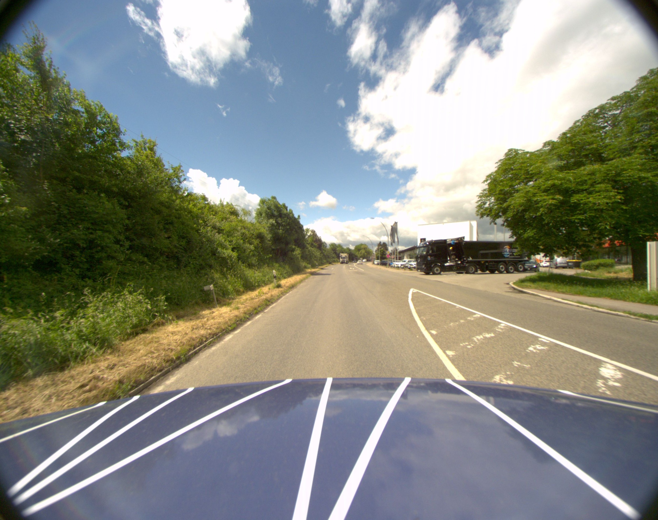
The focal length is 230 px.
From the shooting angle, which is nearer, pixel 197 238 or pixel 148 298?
pixel 148 298

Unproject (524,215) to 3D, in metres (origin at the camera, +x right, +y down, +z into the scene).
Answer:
(11.35, -2.75, 13.48)

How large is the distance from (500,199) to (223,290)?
16.2 metres

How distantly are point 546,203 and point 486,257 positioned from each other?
16.1 m

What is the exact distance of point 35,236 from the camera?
5574mm

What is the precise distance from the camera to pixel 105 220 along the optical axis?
279 inches

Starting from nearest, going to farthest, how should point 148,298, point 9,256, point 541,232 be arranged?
point 9,256 → point 148,298 → point 541,232

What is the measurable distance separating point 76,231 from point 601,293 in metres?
17.8

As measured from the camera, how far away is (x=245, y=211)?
2205cm

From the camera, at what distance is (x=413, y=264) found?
34.5 metres

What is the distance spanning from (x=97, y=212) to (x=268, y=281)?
33.9 ft

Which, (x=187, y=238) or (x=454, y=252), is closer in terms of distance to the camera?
(x=187, y=238)

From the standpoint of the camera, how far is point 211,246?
1276 cm

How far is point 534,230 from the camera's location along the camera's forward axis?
12.8m

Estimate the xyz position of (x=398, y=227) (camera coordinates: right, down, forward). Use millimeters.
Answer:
(13358, -6921, 45462)

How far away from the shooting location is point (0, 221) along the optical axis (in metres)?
4.72

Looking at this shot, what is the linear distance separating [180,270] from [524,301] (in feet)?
47.6

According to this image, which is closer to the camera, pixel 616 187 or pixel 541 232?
pixel 616 187

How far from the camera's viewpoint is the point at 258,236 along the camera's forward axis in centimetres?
2172

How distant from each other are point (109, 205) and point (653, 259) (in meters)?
19.5

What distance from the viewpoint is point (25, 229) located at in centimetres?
564

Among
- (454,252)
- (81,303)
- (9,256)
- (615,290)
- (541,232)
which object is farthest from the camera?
(454,252)

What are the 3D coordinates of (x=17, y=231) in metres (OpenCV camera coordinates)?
(-7.55, -0.74, 5.59)
